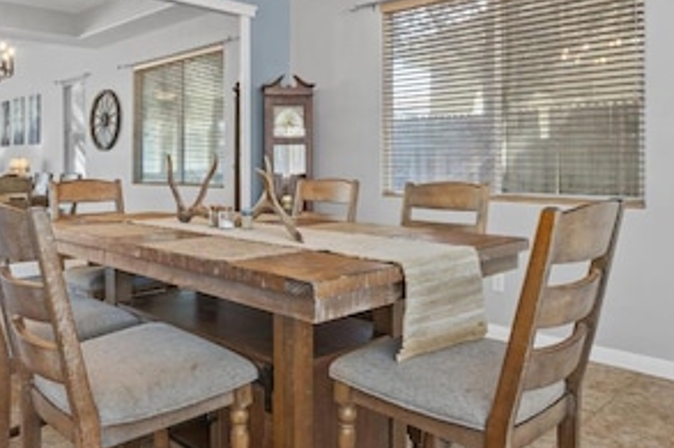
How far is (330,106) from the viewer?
4.51 metres

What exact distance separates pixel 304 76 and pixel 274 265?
10.8 ft

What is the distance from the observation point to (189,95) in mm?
4272

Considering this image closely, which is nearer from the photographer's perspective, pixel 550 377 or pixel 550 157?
pixel 550 377

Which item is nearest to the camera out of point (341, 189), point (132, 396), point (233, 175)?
point (132, 396)

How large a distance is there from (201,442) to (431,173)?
99.3 inches

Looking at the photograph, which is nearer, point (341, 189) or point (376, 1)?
point (341, 189)

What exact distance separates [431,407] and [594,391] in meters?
1.97

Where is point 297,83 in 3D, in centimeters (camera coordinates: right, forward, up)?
(-31, 442, 103)

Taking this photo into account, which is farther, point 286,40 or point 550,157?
point 286,40

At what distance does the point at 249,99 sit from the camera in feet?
14.4

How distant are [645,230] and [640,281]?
258 mm

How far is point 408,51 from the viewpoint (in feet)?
13.6

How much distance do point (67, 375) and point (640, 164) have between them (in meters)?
3.03

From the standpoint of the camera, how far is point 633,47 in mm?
3310

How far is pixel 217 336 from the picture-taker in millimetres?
1990

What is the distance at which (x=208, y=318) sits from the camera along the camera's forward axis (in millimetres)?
2184

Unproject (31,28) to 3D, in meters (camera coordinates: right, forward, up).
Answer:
(-1.79, 3.32, 1.14)

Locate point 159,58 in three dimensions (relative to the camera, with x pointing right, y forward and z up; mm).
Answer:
(-1244, 4089, 1155)

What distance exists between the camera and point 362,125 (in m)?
4.38

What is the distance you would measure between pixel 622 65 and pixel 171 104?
9.15ft

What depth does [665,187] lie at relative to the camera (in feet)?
10.8

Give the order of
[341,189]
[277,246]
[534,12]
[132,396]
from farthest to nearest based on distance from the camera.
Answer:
[534,12], [341,189], [277,246], [132,396]
